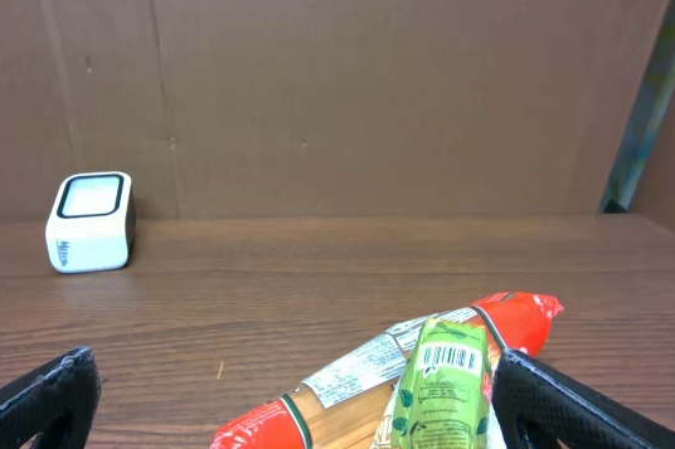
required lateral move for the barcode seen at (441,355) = right
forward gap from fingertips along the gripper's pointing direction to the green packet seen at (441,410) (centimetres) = 8
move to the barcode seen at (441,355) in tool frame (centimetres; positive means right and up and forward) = (9, -10, 11)
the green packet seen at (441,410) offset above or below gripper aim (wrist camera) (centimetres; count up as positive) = -10
